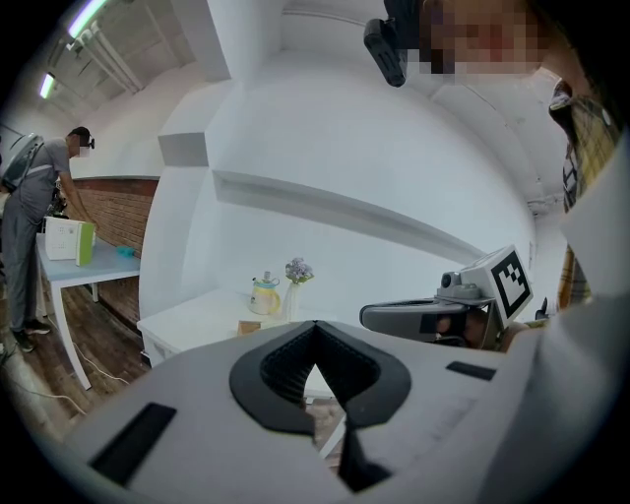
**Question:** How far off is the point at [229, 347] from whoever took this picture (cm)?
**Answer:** Roughly 6 cm from the viewpoint.

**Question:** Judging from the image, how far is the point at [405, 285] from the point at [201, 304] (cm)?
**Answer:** Just about 128 cm.

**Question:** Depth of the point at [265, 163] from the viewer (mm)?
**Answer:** 748 mm.

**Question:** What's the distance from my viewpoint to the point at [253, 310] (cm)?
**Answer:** 68 cm from the camera.

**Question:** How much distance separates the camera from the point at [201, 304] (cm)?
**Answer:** That's 57 cm.

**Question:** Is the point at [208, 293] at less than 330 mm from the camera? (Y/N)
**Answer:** N

